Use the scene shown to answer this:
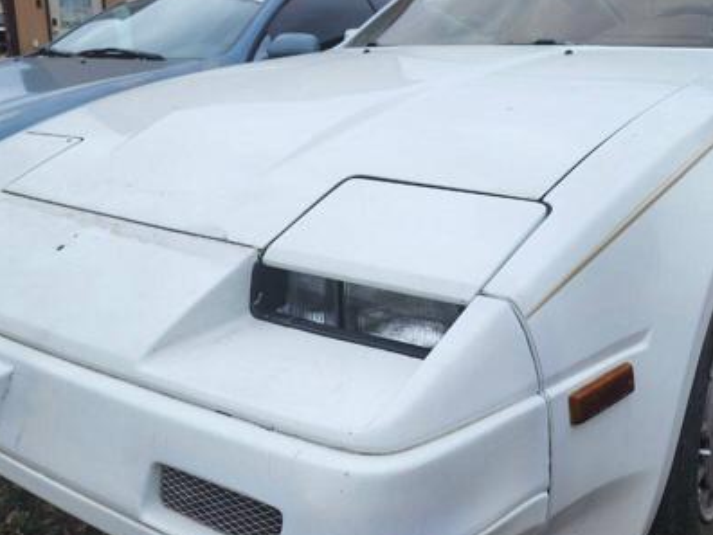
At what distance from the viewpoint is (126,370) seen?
1.19m

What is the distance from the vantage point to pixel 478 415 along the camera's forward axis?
104 cm

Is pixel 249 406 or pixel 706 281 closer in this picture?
pixel 249 406

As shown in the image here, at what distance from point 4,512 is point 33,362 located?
86cm

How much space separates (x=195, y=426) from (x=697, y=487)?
1.01 metres

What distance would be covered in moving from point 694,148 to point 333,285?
721mm

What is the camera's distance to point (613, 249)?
121 cm

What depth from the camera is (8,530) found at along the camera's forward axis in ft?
6.16

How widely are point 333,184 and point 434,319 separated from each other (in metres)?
0.35

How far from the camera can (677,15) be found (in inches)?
88.8

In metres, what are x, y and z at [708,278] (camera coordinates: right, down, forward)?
(0.61, 0.02, 1.34)

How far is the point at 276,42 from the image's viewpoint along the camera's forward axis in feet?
11.1

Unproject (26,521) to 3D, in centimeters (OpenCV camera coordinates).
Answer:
(-78, 60, 191)

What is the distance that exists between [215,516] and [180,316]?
0.31m

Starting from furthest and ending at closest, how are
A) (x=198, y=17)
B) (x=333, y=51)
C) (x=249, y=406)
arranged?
(x=198, y=17)
(x=333, y=51)
(x=249, y=406)

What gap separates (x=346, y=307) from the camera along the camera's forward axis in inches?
48.5

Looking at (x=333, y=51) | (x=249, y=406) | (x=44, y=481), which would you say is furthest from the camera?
(x=333, y=51)

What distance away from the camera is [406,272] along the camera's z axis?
1.15m

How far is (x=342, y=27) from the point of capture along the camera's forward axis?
4454 millimetres

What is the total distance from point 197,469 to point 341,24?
376 cm

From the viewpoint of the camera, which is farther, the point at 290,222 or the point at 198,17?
the point at 198,17

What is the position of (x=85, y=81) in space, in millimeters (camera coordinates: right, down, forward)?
(-1220, -837, 3478)

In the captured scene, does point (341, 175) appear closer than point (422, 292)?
No
